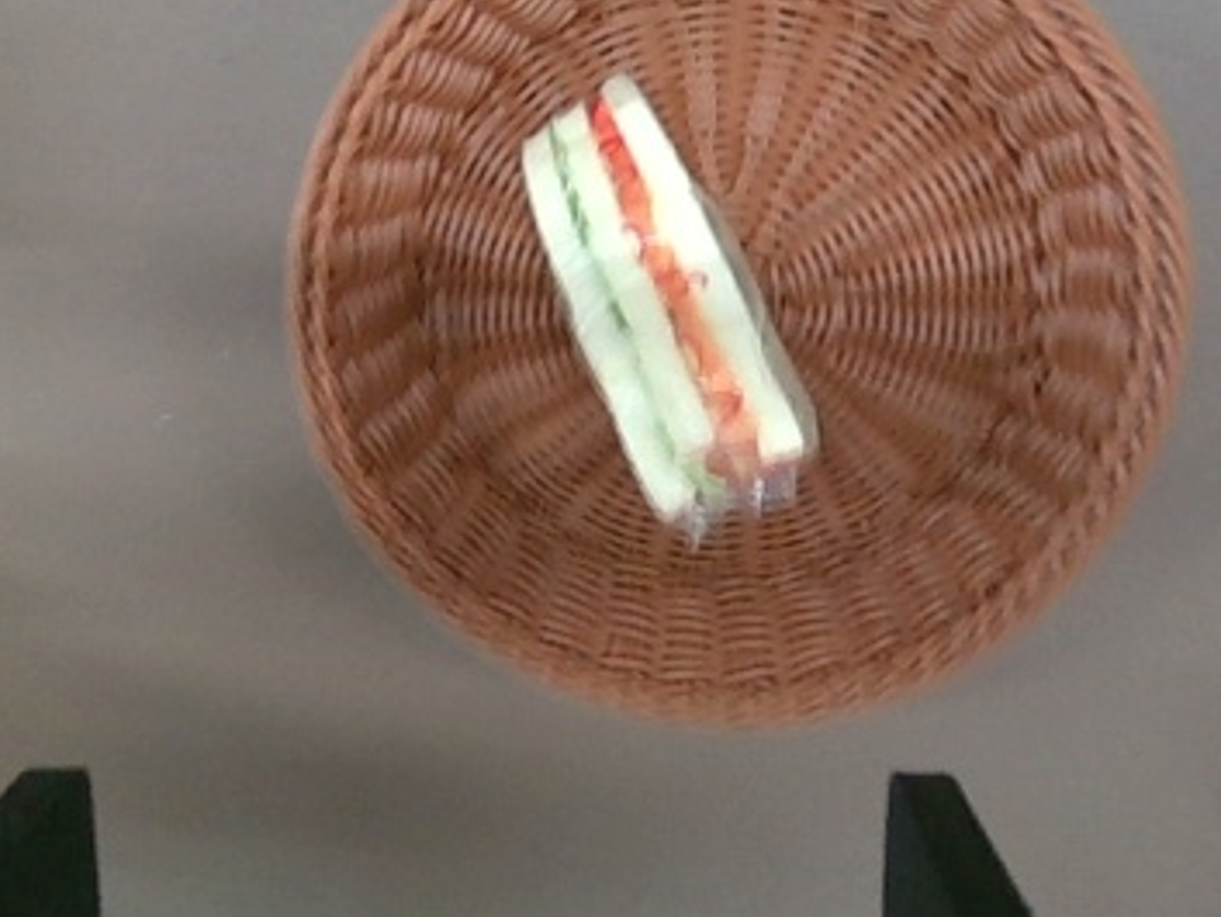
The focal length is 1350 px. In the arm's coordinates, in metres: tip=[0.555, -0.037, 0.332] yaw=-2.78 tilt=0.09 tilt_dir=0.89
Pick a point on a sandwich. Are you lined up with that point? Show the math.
Sandwich: pixel (669, 309)
Spot straight below the gripper: (614, 373)
Gap right in the picture ~ 0.016 m
Gap up in the picture ~ 0.017 m
Picture right, in the arm's axes = (cos(yaw), sin(yaw)) = (cos(-2.78), sin(-2.78)) = (-0.935, -0.354)
Picture up, in the arm's axes = (-sin(yaw), cos(yaw)) = (0.354, -0.935)
Move = gap right * picture right + gap up * picture up = 0.016 * (-0.935, -0.354) + 0.017 * (0.354, -0.935) = (-0.009, -0.022) m
New position = tip + move = (0.555, -0.037) + (-0.009, -0.022) = (0.546, -0.059) m
Length of the move = sqrt((-0.009)**2 + (-0.022)**2) = 0.024 m
Lined up (within 0.02 m)? 0.024 >= 0.02, so no
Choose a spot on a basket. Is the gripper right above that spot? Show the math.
Basket: pixel (1004, 205)
Spot straight below the gripper: (614, 373)
Gap right in the picture ~ 0.131 m
Gap up in the picture ~ 0.040 m
Picture right, in the arm's axes = (cos(yaw), sin(yaw)) = (cos(-2.78), sin(-2.78)) = (-0.935, -0.354)
Picture up, in the arm's axes = (-sin(yaw), cos(yaw)) = (0.354, -0.935)
Move = gap right * picture right + gap up * picture up = 0.131 * (-0.935, -0.354) + 0.040 * (0.354, -0.935) = (-0.108, -0.084) m
New position = tip + move = (0.555, -0.037) + (-0.108, -0.084) = (0.447, -0.121) m
Length of the move = sqrt((-0.108)**2 + (-0.084)**2) = 0.137 m
Lined up (within 0.02 m)? 0.137 >= 0.02, so no
